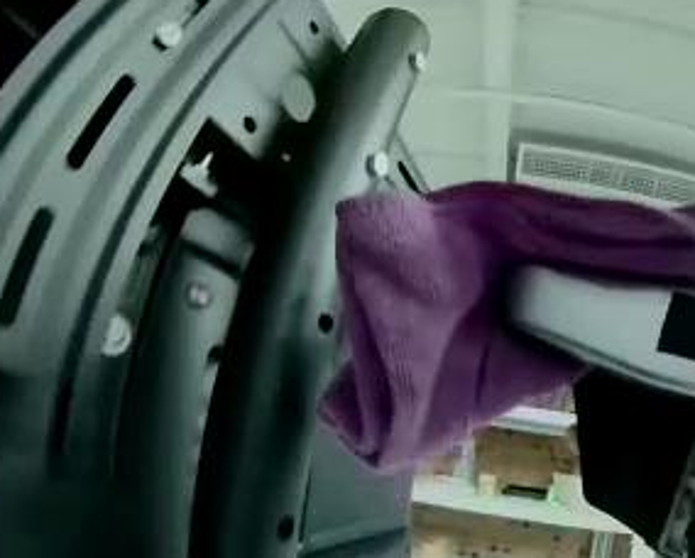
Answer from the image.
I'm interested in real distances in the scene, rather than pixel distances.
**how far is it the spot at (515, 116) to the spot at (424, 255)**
2.05 meters

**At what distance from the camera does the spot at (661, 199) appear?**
Around 1.50 meters.

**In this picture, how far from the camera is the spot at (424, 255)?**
Its depth is about 0.12 meters.

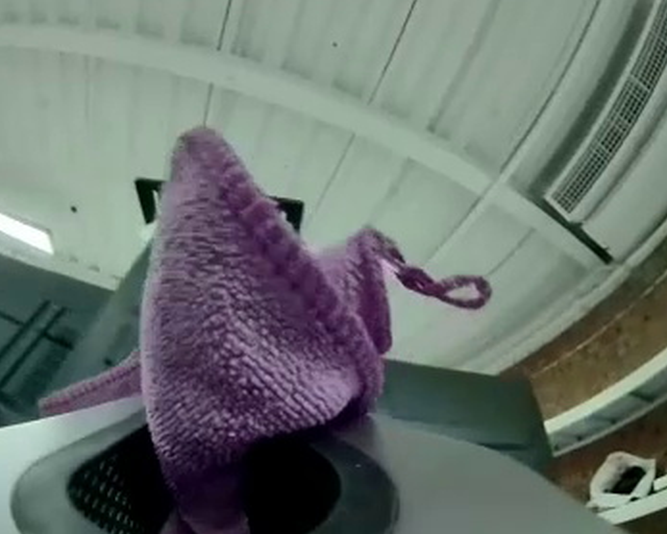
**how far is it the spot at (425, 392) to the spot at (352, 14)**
1.34 meters

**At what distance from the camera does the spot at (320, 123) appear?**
Around 1.33 meters.

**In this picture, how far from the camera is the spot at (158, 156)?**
Its depth is about 1.36 meters.

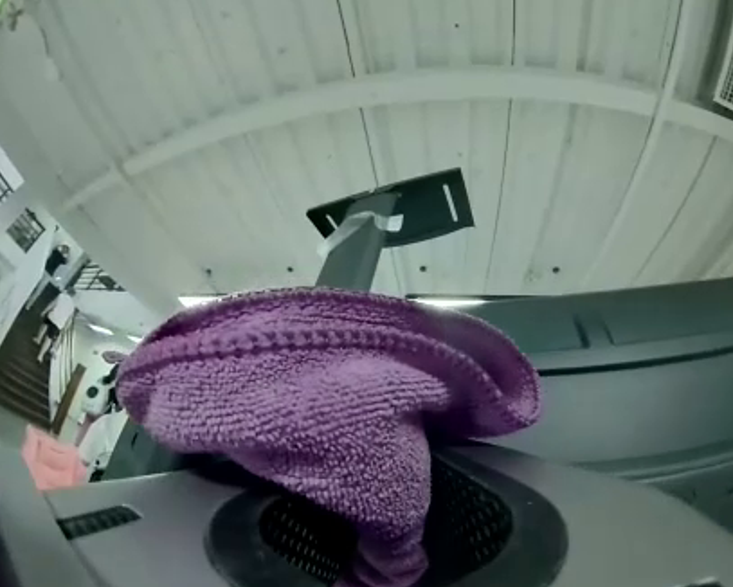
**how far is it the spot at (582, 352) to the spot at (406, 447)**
0.27 meters

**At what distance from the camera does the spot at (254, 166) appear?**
Around 1.62 meters.

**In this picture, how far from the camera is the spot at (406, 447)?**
Its depth is about 0.07 meters.

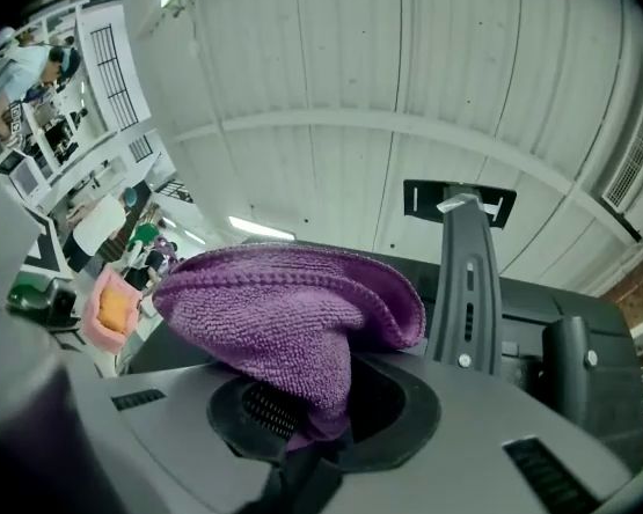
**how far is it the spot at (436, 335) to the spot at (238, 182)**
2.87 meters

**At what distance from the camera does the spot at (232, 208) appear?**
Around 2.98 meters.

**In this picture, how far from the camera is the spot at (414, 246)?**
Its depth is about 1.78 meters.

